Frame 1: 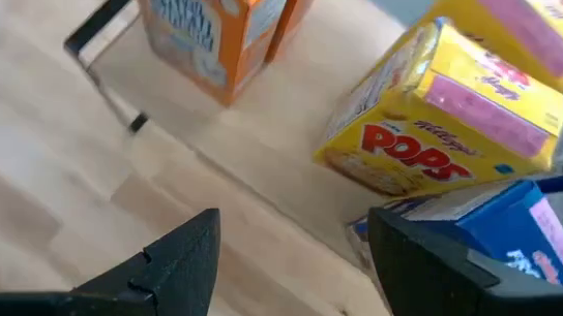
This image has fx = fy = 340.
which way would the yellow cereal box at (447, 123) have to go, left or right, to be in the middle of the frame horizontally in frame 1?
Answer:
Left
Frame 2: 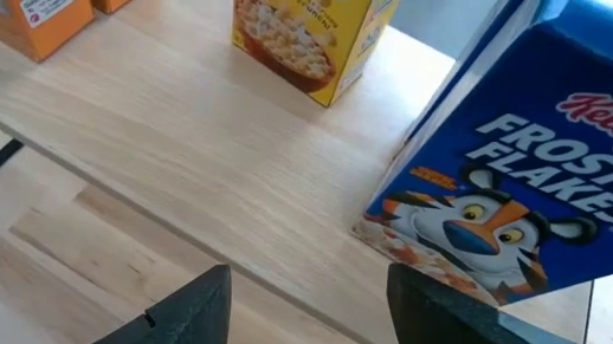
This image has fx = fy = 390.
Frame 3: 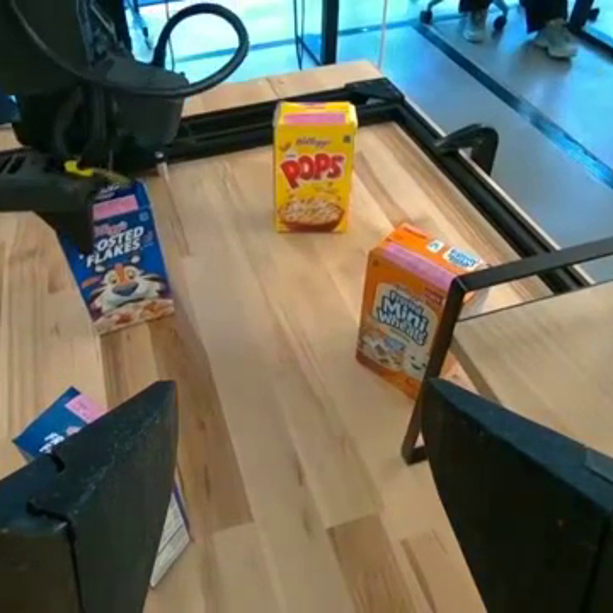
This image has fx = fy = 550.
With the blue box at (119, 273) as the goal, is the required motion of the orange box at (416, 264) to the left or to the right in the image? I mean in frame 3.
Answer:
Left
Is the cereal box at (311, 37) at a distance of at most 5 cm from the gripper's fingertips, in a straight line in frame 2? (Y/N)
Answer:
N
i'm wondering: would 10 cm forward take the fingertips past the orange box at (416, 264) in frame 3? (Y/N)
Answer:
N
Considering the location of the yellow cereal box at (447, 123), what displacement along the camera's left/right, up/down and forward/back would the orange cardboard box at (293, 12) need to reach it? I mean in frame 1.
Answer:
6.3 cm to the right, 7.2 cm down, 5.2 cm back
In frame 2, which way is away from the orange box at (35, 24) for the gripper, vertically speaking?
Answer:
Down
